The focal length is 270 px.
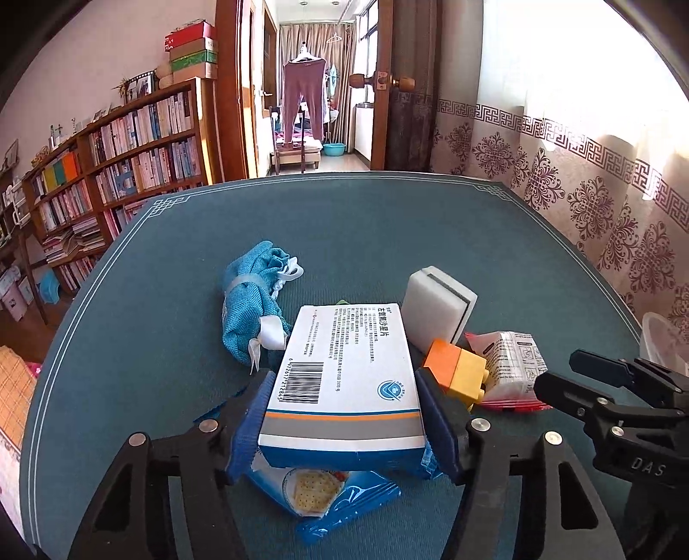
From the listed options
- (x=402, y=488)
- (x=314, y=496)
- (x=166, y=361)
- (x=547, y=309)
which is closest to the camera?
(x=314, y=496)

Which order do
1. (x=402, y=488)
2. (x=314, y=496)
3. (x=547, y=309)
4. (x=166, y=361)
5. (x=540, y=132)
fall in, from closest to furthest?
(x=314, y=496), (x=402, y=488), (x=166, y=361), (x=547, y=309), (x=540, y=132)

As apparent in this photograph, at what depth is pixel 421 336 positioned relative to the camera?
18.3 centimetres

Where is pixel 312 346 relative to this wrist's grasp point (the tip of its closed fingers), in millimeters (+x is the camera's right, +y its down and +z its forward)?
(-17, -13, 1)

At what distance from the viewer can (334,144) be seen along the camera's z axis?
3553 mm

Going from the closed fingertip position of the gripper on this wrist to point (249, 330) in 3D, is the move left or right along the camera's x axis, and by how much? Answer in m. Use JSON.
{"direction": "left", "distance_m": 0.062}

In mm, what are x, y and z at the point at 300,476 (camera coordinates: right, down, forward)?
(-23, 85, 110)

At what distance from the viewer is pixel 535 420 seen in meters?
0.15

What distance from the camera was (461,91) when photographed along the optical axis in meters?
0.59

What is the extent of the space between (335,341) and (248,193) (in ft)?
1.17

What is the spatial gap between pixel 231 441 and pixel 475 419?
0.254 feet

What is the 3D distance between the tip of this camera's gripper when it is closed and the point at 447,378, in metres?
0.06

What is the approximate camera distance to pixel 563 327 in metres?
0.21

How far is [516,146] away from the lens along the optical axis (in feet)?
1.77

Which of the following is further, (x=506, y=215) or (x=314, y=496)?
(x=506, y=215)

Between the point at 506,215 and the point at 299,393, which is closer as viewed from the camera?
the point at 299,393

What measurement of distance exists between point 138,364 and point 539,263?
0.46 meters

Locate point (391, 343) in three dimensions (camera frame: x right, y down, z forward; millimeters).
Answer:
(22, 20, 129)

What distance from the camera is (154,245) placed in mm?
288

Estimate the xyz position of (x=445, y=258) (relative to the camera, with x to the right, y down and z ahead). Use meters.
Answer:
(0.111, -0.050, 0.279)

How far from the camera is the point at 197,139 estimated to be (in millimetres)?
907

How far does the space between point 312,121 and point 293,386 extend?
280.0 centimetres

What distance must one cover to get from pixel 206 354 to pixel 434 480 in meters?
0.18

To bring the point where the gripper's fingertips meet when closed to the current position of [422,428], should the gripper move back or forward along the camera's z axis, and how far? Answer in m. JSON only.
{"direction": "back", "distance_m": 0.042}

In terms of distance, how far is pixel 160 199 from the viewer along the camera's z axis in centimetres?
40.2

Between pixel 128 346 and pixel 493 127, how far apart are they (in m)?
0.87

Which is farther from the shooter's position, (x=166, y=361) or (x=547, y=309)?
(x=547, y=309)
